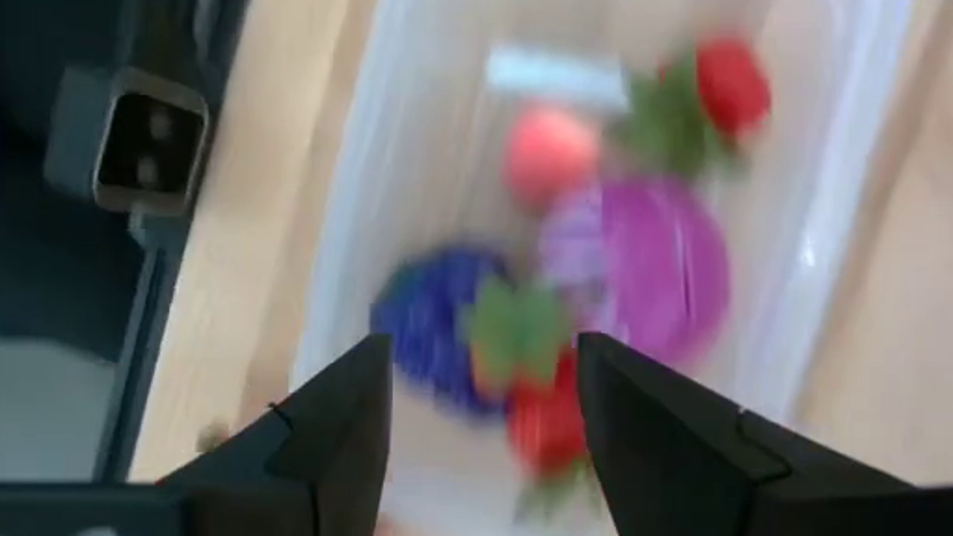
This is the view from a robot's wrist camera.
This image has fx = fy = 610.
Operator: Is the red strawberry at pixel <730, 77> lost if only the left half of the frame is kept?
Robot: Yes.
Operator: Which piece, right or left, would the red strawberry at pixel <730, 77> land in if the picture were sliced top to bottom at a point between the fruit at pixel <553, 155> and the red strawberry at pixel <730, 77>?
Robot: Right.
